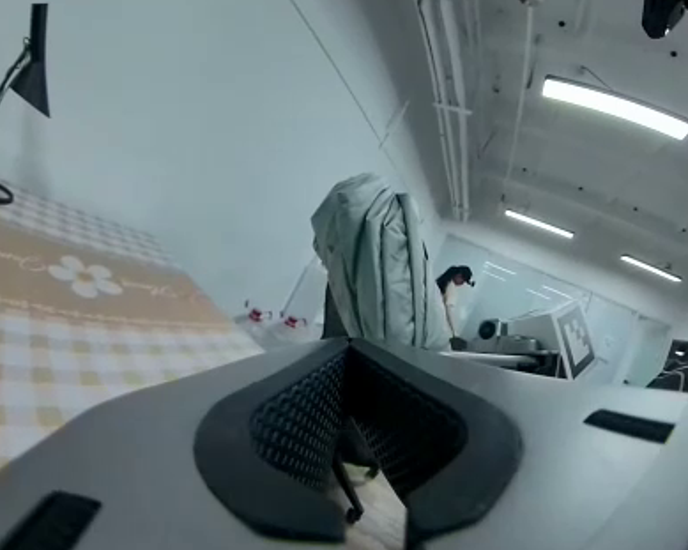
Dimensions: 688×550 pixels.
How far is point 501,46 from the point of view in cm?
177.3

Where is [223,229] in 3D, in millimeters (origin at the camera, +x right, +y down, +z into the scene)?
(-670, -234, 1403)

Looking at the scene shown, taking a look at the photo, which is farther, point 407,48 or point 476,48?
point 407,48

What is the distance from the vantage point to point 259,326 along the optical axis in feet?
5.301

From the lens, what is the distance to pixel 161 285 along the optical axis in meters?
0.725

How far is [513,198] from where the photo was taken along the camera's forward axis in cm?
431.3

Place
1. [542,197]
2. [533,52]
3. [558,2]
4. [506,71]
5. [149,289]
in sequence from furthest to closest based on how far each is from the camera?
[542,197] > [506,71] > [533,52] > [558,2] > [149,289]

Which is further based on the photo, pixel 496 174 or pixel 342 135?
pixel 496 174

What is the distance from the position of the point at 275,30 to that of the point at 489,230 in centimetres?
486.9

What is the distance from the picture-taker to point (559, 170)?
10.453ft

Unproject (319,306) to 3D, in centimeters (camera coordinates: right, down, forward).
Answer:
(-19.9, 26.0, 220.6)

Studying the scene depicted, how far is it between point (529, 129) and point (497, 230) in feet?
7.065

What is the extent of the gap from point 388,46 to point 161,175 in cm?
198.9

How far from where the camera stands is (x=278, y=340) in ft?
5.815

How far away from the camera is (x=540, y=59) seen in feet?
5.517

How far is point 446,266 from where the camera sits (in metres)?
4.949

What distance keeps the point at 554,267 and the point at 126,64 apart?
5.876 metres

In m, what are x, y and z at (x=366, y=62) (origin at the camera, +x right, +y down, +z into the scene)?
(0.175, -1.572, 1.583)

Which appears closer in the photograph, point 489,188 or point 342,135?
point 342,135

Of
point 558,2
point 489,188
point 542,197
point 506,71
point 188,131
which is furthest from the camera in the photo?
point 489,188

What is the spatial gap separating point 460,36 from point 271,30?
5.098ft

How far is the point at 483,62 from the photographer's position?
6.928 feet

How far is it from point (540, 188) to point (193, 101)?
481.9 cm
